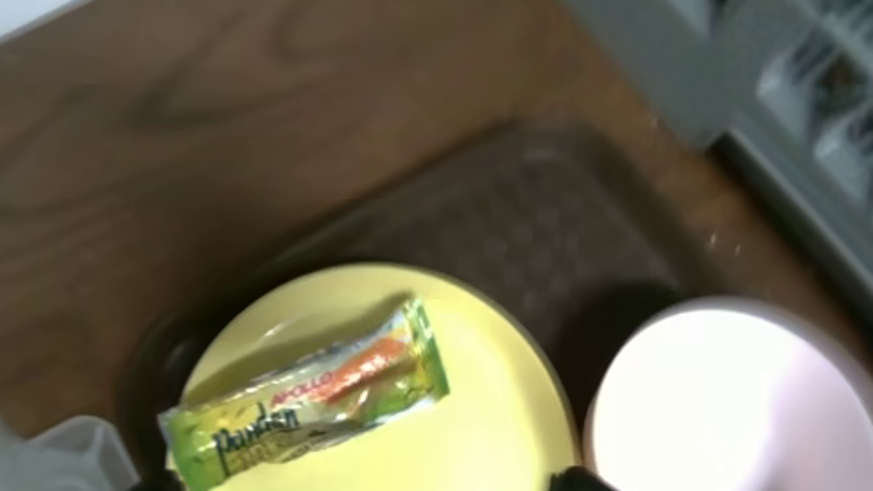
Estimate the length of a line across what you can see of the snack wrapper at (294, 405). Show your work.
True size ≈ 13.4 cm
Endpoints: (172, 458), (434, 345)
Size in pixels = √((434 − 172)² + (458 − 345)²) = 285 px
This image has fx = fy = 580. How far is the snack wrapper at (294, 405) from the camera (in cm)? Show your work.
Depth = focal length × true size ÷ size in pixels = 580 × 13.4 ÷ 285 = 27.3 cm
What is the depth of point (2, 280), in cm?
31.5
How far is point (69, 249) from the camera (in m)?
0.320
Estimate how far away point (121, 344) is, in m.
0.304
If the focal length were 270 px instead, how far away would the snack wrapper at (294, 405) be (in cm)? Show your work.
Depth = focal length × true size ÷ size in pixels = 270 × 13.4 ÷ 285 = 12.7 cm
